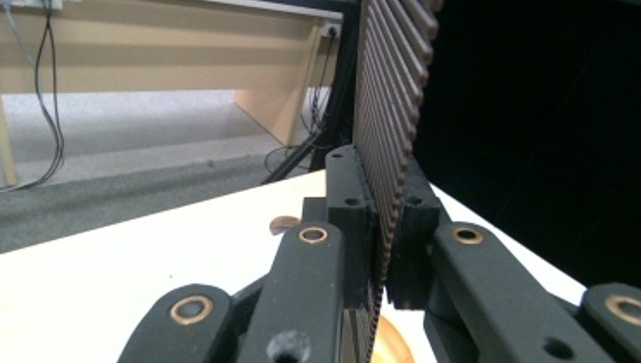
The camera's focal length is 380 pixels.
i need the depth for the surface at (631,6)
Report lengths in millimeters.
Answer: That's 846mm.
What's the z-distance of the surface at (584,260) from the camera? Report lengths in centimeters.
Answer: I'd say 104.4cm.
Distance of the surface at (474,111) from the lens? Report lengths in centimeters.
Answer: About 118.6cm from the camera.
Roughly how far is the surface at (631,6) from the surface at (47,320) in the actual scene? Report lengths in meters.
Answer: 1.200m or so.
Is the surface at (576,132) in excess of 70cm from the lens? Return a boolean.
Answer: True
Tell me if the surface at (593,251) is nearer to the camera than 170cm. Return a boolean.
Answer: True
